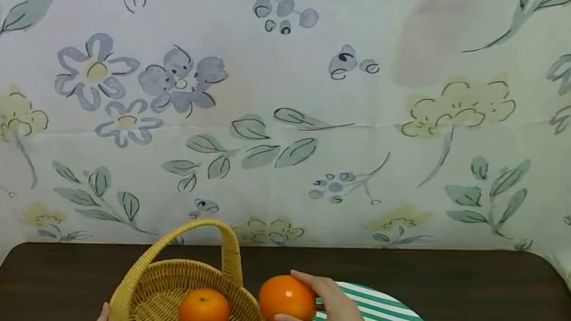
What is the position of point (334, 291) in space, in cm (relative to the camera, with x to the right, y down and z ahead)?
(5.8, 18.2, 55.4)

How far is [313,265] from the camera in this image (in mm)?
868

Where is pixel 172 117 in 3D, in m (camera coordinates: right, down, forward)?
(-0.160, -0.069, 0.577)

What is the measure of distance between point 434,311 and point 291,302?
1.022 ft

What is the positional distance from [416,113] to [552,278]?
0.469 m

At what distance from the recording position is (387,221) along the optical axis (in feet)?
2.537

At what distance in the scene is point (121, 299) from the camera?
1.488 ft

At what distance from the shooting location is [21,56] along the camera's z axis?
0.474 metres

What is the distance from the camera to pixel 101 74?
506mm

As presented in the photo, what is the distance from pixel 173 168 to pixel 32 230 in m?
0.344

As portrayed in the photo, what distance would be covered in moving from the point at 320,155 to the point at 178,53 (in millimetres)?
269

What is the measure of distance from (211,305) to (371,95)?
1.298 feet

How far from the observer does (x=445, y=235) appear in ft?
2.698

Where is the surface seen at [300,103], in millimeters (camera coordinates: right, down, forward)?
(18, -85, 582)

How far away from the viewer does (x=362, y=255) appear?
88.9 cm

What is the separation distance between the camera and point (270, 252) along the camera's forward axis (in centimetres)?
90.5

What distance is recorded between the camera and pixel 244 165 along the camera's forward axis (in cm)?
65.0
